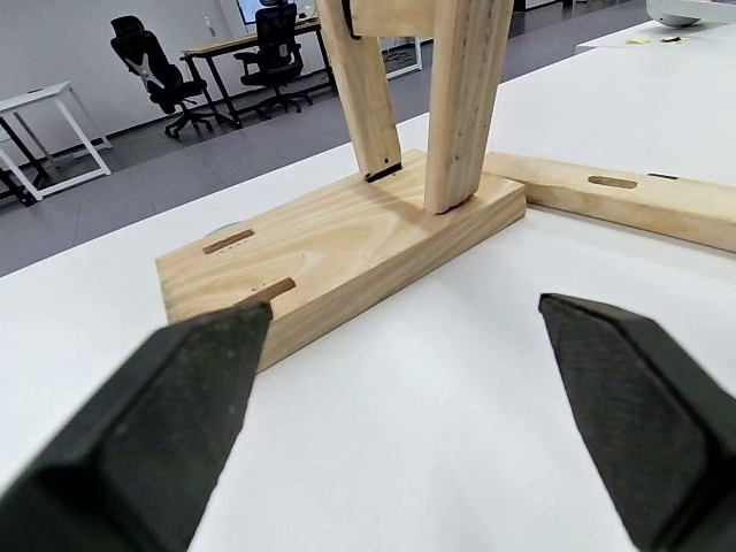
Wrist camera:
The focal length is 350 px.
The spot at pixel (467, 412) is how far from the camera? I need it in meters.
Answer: About 0.160m.
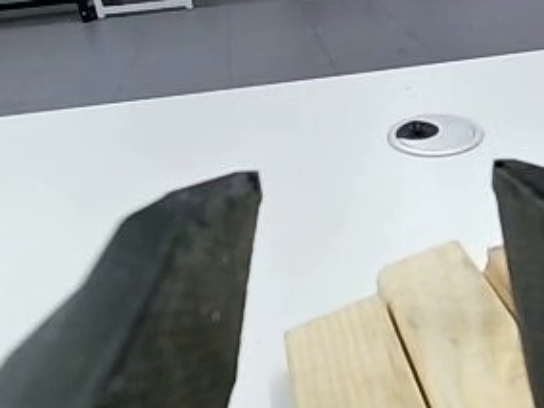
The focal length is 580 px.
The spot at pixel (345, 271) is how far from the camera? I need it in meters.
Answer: About 0.257m.
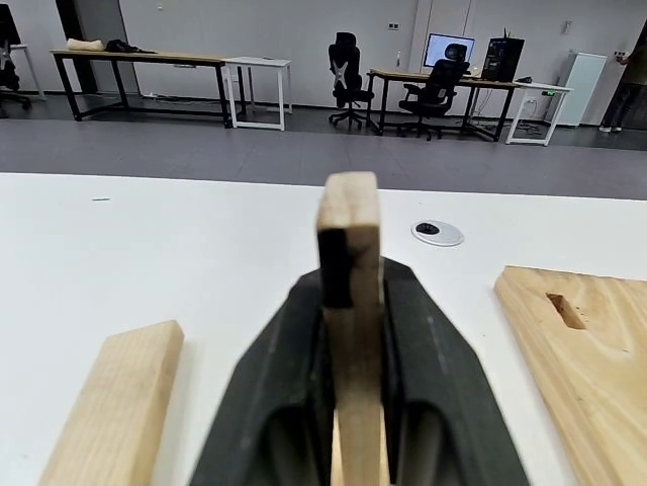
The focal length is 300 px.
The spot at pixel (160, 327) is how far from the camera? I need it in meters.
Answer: About 0.172m.
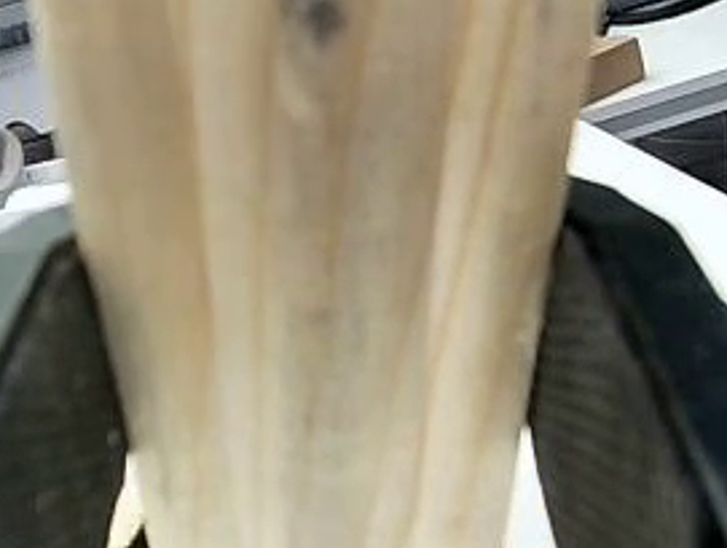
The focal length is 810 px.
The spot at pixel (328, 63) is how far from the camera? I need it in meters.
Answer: About 0.061m.
